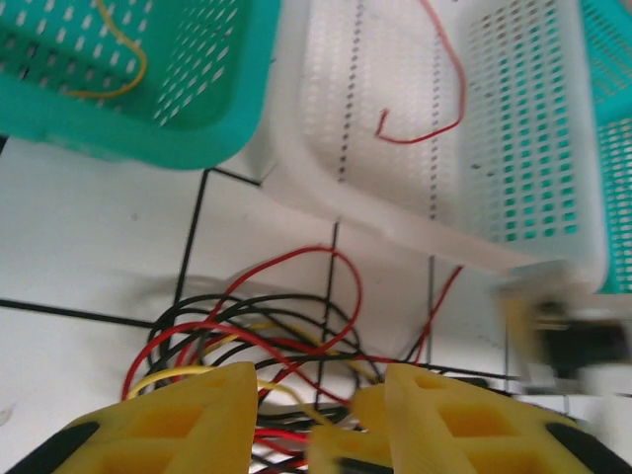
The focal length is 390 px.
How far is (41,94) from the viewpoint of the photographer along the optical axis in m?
0.111

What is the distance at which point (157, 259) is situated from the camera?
21.8cm

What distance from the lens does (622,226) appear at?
482 millimetres

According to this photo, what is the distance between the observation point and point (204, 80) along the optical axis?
6.73 inches

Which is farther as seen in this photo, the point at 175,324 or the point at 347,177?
the point at 347,177

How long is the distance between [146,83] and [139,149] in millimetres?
131

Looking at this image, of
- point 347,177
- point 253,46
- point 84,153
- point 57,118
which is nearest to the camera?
point 57,118

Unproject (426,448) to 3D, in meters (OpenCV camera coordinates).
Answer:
(0.018, 0.034, 0.063)

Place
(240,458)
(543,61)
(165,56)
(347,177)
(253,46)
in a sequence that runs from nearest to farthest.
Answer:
1. (240,458)
2. (253,46)
3. (165,56)
4. (347,177)
5. (543,61)

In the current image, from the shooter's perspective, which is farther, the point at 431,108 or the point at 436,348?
the point at 431,108

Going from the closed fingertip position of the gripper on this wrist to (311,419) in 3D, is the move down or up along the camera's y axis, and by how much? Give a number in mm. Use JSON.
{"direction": "down", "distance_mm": 78}

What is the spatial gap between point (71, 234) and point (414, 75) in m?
0.314

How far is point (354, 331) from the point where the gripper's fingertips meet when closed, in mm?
183

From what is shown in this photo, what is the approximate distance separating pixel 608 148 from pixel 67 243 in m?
0.622

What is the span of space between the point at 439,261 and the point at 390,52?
19.4 centimetres

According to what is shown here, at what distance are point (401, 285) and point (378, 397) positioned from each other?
0.126 metres

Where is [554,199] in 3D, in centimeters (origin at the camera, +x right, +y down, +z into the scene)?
(18.6, -3.0, 30.0)

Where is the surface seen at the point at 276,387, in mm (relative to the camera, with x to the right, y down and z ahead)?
(-21, 82, 216)

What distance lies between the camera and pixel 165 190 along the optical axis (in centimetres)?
22.8

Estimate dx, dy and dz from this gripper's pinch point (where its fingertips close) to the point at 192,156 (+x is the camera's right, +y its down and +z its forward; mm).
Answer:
(-43, -62, 39)

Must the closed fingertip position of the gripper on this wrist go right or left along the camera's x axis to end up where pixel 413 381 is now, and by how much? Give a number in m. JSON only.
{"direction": "right", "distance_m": 0.019}

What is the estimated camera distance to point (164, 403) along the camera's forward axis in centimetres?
7.1

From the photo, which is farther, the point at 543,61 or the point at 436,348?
the point at 543,61

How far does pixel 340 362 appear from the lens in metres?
0.265

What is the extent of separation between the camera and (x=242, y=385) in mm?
78

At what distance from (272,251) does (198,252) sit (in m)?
0.048

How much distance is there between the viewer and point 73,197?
0.663 feet
